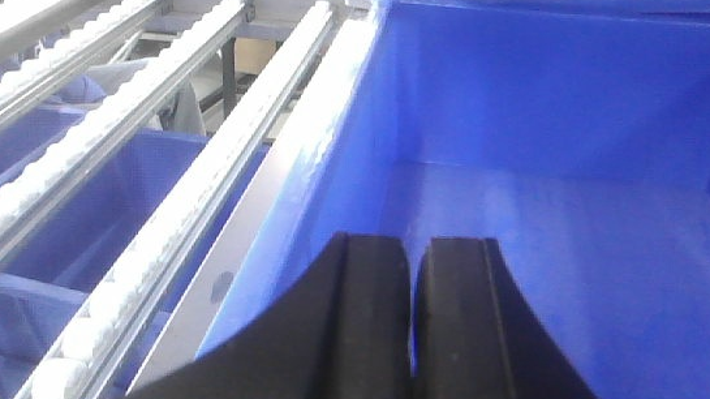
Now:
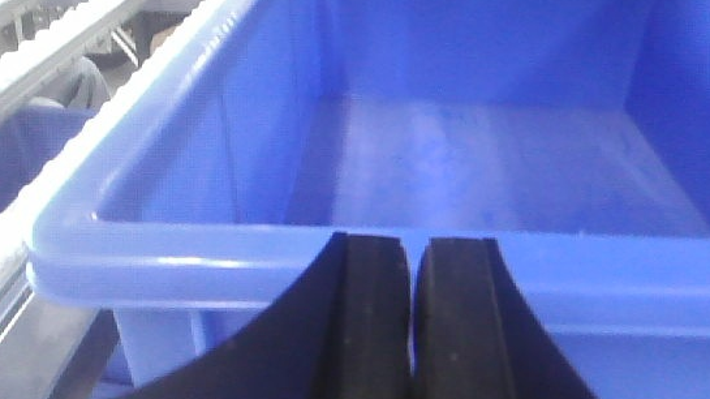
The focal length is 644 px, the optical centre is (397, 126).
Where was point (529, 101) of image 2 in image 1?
[606, 175]
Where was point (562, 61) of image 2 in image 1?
[643, 140]
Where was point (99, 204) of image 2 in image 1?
out of view
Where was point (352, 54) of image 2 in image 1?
[429, 122]
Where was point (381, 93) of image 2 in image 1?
[455, 159]
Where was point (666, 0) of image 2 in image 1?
out of view
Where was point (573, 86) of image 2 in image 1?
[654, 164]
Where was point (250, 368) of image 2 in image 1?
on the gripper
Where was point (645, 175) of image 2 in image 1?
out of view
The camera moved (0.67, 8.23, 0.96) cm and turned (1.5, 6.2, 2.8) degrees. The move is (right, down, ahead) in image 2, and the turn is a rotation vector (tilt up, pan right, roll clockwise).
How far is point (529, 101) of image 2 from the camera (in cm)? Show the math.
In image 1: (606, 175)
Lens distortion: small
Corrected for the turn = (606, 175) rotated by (-1.5, -6.2, -2.8) degrees = (534, 182)
Shift in y = 182 - 101 = 81 px
Pixels from centre = 182 - 126 = 56 px
Depth = (focal length × move down - pixels from centre × move ahead) / shift = (644 × 8.23 - 56 × 0.96) / 81 = (5300.12 - 53.76) / 81 = 5246.36 / 81 = 64.8 cm
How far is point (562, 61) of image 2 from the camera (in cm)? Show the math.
In image 1: (643, 140)
Lens distortion: small
Corrected for the turn = (643, 140) rotated by (-1.5, -6.2, -2.8) degrees = (567, 146)
Shift in y = 146 - 61 = 85 px
Pixels from centre = 146 - 126 = 20 px
Depth = (focal length × move down - pixels from centre × move ahead) / shift = (644 × 8.23 - 20 × 0.96) / 85 = (5300.12 - 19.2) / 85 = 5280.92 / 85 = 62.1 cm
